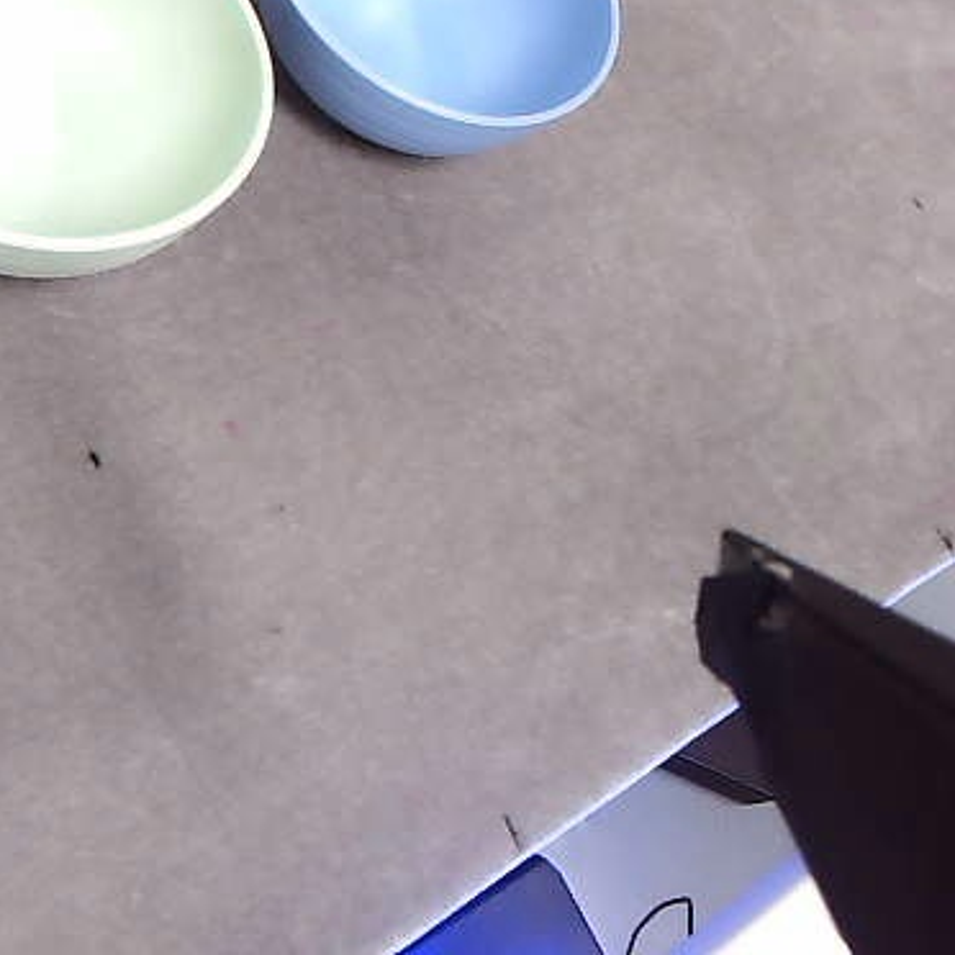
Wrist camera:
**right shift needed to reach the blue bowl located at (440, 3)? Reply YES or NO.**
YES

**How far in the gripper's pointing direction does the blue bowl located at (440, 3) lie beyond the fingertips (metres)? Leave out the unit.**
0.358

